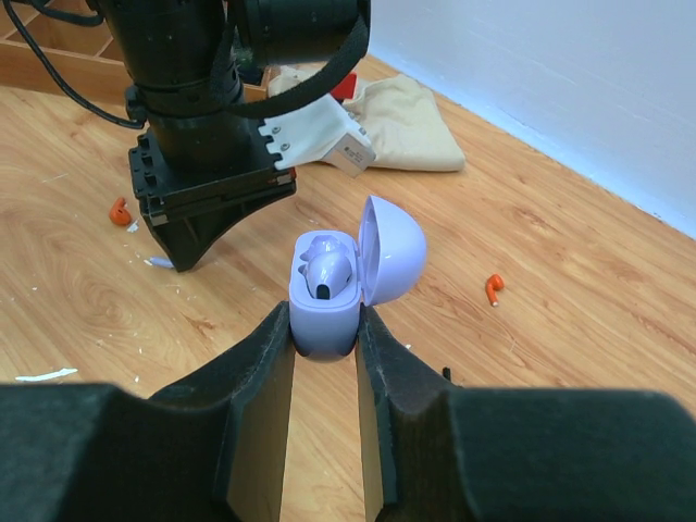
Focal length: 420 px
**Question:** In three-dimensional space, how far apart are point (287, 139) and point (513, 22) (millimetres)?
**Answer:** 451 mm

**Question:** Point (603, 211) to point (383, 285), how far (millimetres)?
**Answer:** 528 mm

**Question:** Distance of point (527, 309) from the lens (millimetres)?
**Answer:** 398 mm

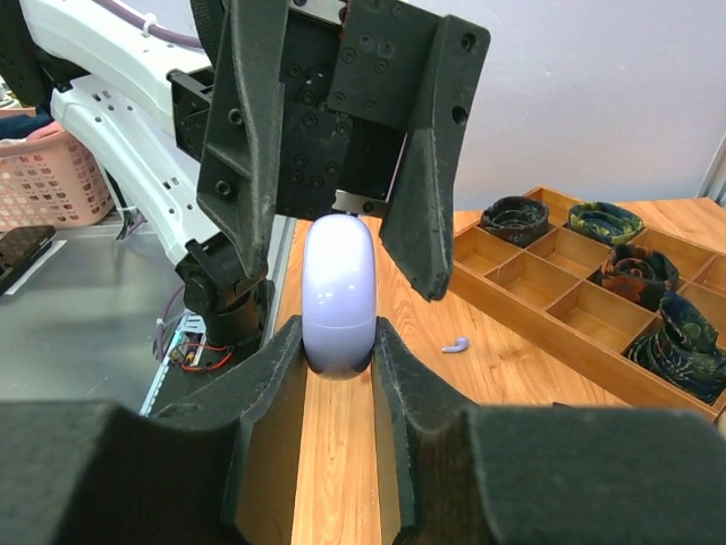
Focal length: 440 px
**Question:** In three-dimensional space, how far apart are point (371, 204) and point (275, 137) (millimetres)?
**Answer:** 81 mm

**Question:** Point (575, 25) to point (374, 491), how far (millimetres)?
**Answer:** 655 mm

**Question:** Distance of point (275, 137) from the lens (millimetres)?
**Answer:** 143 mm

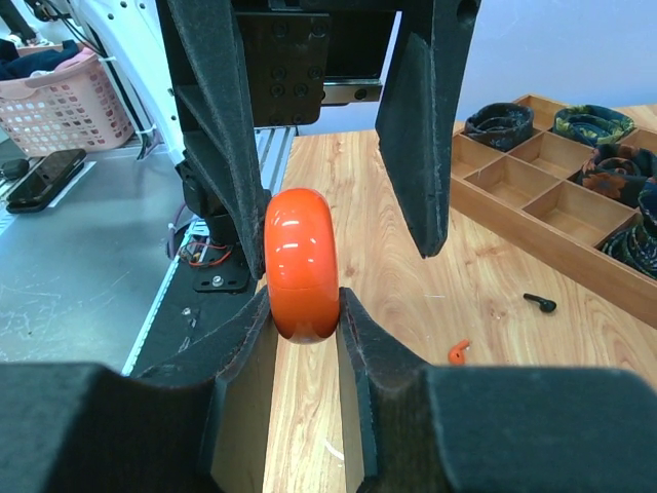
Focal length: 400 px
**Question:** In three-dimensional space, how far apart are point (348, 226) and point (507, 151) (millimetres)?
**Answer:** 242 mm

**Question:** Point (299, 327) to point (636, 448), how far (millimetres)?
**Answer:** 88 mm

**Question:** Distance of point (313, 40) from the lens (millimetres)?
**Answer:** 150 mm

